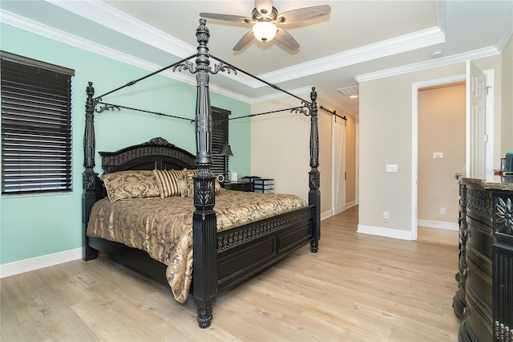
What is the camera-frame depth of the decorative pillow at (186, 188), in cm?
339.8
